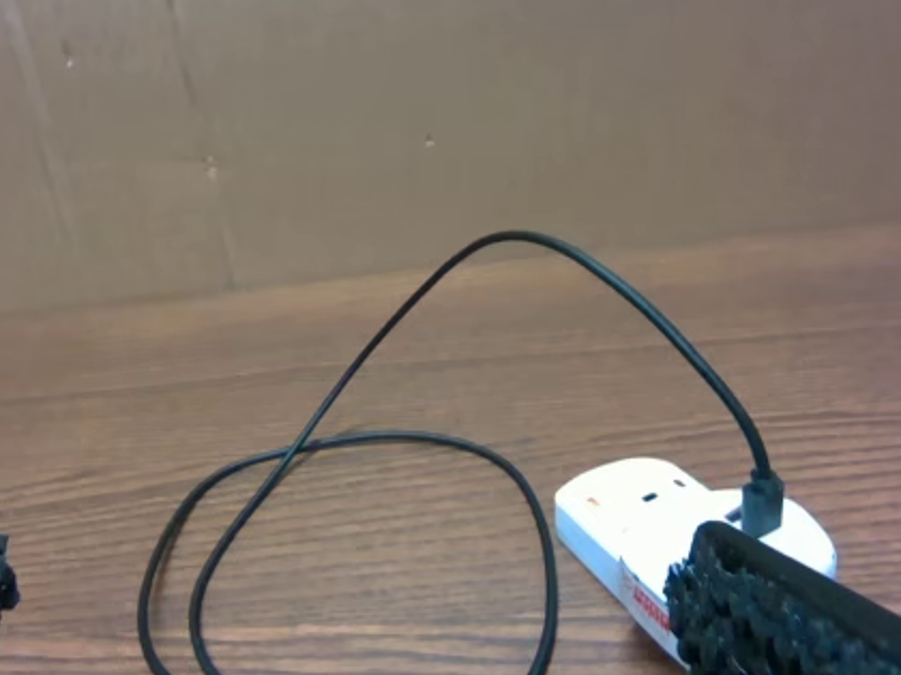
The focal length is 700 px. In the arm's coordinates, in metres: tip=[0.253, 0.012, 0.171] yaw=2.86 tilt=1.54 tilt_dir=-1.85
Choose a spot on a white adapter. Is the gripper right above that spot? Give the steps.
White adapter: pixel (636, 506)
Where the gripper would land: below the image
Offset right in the image: about 0.102 m
Offset up in the image: about 0.160 m
Image right, in the arm's axes = (cos(yaw), sin(yaw)) = (cos(2.86), sin(2.86)) = (-0.961, 0.278)
Image up, in the arm's axes = (-sin(yaw), cos(yaw)) = (-0.278, -0.961)
Move = offset right * image right + offset up * image up = 0.102 * (-0.961, 0.278) + 0.160 * (-0.278, -0.961) = (-0.143, -0.125) m
Goal = tip + move = (0.253, 0.012) + (-0.143, -0.125) = (0.110, -0.113) m
Length of the move = sqrt((-0.143)^2 + (-0.125)^2) = 0.190 m
Lined up (within 0.02 m)? 0.190 >= 0.02, so no
